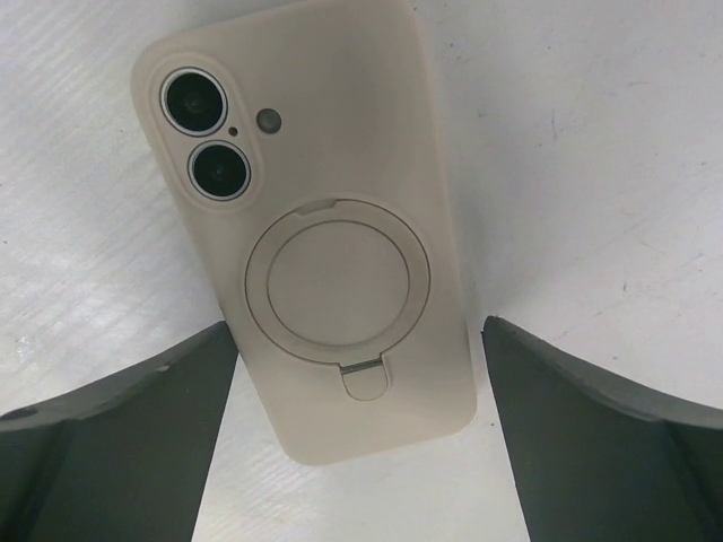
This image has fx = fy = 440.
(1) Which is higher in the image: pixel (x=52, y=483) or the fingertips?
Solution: The fingertips.
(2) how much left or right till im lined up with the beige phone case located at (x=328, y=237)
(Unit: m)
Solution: 0.008m to the left.
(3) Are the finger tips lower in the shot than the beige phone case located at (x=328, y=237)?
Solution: Yes.
